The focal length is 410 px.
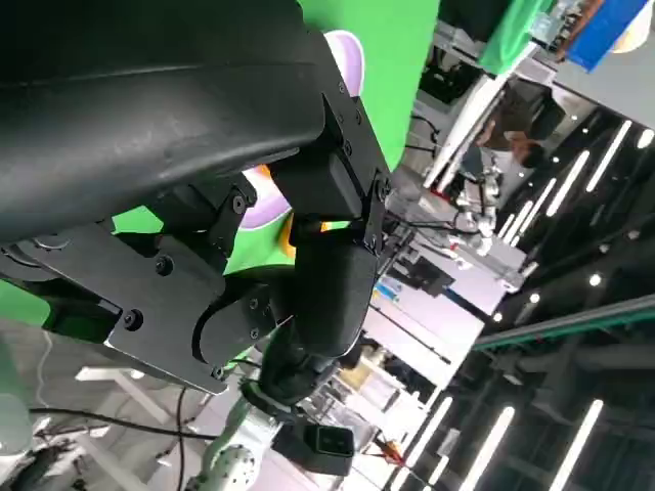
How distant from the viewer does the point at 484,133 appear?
3.038 metres

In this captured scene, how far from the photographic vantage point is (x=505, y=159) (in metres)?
3.280

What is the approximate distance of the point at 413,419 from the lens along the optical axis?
3145mm

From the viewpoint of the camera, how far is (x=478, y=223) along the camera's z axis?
2.783 m

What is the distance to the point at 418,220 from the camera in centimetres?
296.4

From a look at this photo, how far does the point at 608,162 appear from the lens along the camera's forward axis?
4.717 meters

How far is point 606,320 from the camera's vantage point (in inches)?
129.65

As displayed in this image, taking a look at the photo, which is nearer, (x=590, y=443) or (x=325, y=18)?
(x=325, y=18)

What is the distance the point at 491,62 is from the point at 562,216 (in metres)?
4.679

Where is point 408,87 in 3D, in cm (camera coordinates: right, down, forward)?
(12.6, -26.7, 67.0)

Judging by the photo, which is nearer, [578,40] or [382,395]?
[578,40]

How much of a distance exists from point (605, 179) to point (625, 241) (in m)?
1.257

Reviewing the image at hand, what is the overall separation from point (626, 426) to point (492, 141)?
2.244m

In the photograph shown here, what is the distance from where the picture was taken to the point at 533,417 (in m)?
3.710

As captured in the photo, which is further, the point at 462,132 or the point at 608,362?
the point at 608,362

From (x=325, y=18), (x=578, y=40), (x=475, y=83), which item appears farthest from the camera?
(x=475, y=83)

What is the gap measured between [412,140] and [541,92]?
3.568 ft

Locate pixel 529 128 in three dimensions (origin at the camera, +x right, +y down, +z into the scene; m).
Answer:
(1.470, -0.893, 2.996)

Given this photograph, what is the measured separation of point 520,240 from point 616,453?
2961 mm

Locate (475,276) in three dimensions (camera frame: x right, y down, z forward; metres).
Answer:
(1.236, 0.259, 3.503)

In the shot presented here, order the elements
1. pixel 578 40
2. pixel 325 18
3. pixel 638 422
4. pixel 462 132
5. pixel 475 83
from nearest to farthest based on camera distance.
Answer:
pixel 325 18 < pixel 578 40 < pixel 475 83 < pixel 462 132 < pixel 638 422

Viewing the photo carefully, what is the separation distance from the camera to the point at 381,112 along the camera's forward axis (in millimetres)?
626

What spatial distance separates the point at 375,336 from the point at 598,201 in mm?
3347
